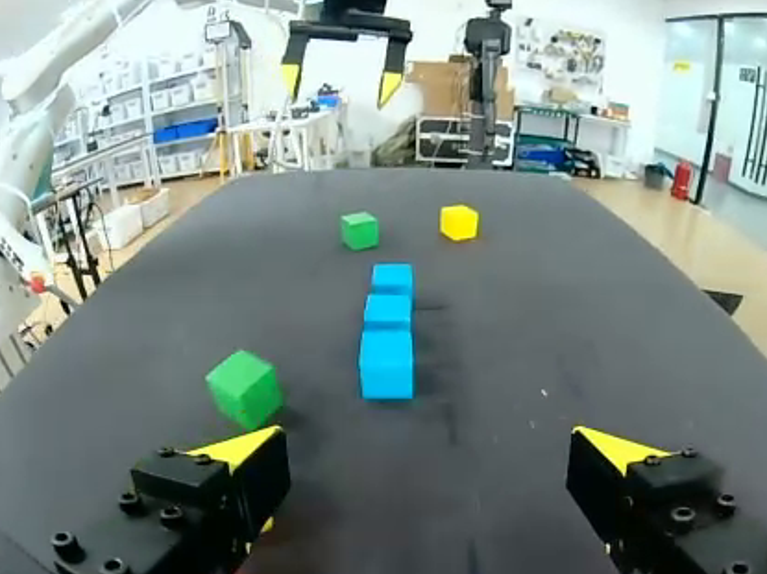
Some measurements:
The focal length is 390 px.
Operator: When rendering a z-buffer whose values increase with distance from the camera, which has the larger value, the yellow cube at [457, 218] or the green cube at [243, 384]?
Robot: the yellow cube
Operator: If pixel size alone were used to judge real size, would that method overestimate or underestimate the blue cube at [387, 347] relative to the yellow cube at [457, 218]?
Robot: overestimate
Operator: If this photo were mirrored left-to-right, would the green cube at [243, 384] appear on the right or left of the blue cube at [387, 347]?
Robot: right
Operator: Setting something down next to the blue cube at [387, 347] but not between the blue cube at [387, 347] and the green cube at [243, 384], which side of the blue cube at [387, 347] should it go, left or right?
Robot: right
